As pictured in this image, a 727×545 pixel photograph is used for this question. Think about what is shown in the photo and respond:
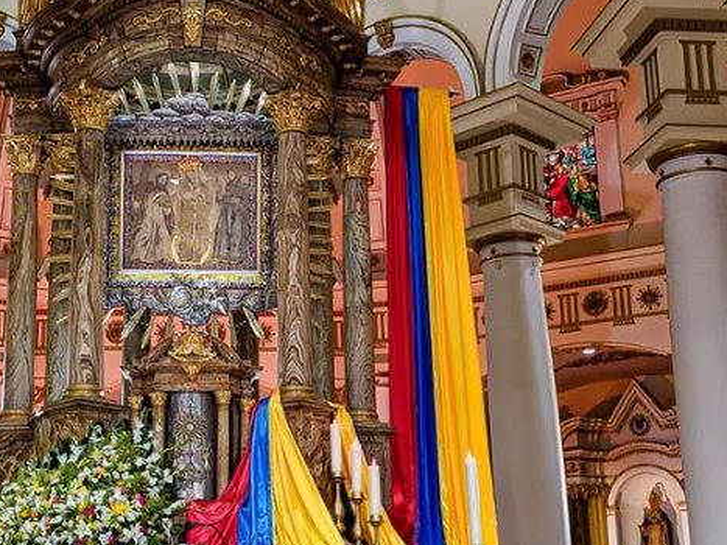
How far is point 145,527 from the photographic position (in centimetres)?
871

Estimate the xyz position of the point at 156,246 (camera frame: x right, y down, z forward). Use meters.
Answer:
(-1.55, -0.19, 10.71)

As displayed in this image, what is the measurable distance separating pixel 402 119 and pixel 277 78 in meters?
1.57

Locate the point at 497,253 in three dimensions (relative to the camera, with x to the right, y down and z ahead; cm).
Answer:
(126, -19, 1390)

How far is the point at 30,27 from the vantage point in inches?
428

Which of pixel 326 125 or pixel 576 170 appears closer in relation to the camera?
pixel 326 125

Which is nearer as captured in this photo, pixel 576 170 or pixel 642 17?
pixel 642 17

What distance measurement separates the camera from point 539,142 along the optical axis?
46.0 feet

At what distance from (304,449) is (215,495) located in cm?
77

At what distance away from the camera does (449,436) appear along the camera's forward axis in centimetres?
1077

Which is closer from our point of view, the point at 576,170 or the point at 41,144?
the point at 41,144

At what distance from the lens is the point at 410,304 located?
1116cm

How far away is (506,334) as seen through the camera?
13.6 metres

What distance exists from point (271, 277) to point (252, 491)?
2.15 m

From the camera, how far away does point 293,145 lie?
1056 cm

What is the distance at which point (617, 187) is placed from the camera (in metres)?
19.5

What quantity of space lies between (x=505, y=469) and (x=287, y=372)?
3.88 metres

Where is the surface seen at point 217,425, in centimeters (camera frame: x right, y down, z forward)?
(-103, 109, 1017)

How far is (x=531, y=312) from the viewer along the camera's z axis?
44.9ft

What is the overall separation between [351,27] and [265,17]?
815 mm

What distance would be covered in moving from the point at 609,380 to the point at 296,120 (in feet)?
38.4
